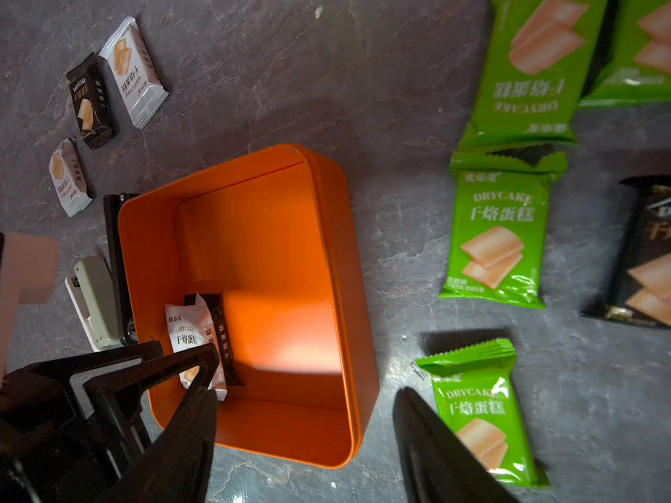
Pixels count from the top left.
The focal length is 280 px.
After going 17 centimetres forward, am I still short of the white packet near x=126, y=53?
Yes
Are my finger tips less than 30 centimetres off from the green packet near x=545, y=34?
Yes
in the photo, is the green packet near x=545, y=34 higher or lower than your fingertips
The green packet near x=545, y=34 is higher in the photo.
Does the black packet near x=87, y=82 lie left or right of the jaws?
For the black packet near x=87, y=82, it's left.
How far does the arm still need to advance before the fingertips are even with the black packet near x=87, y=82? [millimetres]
Approximately 289 millimetres.
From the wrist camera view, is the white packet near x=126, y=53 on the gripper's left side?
Yes
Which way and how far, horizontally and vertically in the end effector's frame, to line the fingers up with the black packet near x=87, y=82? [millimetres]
Move the gripper 240 millimetres left and 99 millimetres up.
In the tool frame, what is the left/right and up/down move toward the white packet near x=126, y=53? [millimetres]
Go 177 millimetres left and 122 millimetres up.
